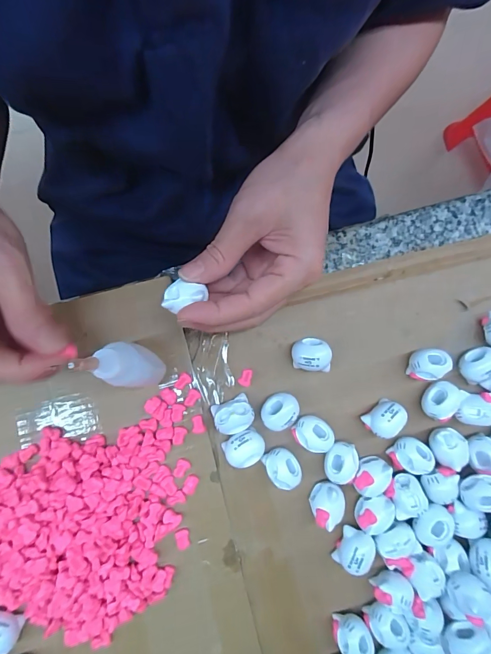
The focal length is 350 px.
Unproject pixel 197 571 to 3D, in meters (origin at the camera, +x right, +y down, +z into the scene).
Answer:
(-0.031, 0.159, 0.231)

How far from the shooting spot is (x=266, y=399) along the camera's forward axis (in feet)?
0.774

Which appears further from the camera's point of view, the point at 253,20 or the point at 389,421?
the point at 389,421

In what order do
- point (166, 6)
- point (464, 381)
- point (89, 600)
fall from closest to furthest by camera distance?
1. point (166, 6)
2. point (89, 600)
3. point (464, 381)

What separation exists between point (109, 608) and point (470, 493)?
0.233m

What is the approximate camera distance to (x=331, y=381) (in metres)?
0.247

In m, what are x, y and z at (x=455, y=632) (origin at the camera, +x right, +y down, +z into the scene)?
(0.126, 0.184, 0.213)

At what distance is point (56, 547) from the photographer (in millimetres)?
215

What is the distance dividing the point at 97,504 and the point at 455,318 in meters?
0.273

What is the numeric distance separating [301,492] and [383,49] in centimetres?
30.7

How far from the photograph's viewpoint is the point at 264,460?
0.763 ft

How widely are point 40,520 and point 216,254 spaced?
194 millimetres

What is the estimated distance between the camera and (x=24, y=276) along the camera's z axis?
189 mm

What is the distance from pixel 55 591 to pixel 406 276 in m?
0.304

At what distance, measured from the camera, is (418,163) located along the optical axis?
3.660ft

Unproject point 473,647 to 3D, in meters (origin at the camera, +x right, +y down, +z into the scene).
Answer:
(0.132, 0.185, 0.204)

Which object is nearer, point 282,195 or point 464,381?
point 282,195

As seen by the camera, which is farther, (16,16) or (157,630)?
(157,630)

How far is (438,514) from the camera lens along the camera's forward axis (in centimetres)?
22.5

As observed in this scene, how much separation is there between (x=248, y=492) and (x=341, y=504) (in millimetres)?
61

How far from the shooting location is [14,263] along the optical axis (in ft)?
0.607

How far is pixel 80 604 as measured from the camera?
21.6 cm

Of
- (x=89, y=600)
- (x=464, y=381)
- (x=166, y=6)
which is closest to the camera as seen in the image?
(x=166, y=6)
